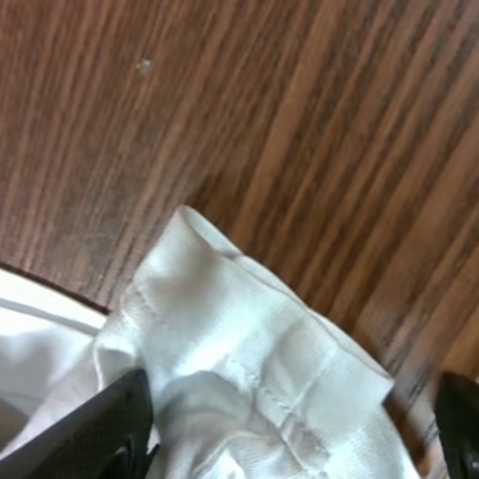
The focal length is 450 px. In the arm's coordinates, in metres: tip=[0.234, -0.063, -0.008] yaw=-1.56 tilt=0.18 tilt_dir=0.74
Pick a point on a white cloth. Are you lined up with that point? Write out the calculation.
White cloth: at (268, 387)
Going straight down, the gripper lands at: (304, 393)
Offset right in the picture: about -0.006 m
Offset up in the picture: about 0.006 m
Picture right, in the arm's axes = (cos(yaw), sin(yaw)) = (cos(-1.56), sin(-1.56)) = (0.011, -1.000)
Picture up, in the arm's axes = (-sin(yaw), cos(yaw)) = (1.000, 0.011)
Move = offset right * picture right + offset up * picture up = -0.006 * (0.011, -1.000) + 0.006 * (1.000, 0.011) = (0.006, 0.006) m
Goal = tip + move = (0.234, -0.063) + (0.006, 0.006) = (0.240, -0.057) m
Length of the move = sqrt(0.006^2 + 0.006^2) = 0.008 m
Lined up (within 0.02 m)? 0.008 < 0.02, so yes
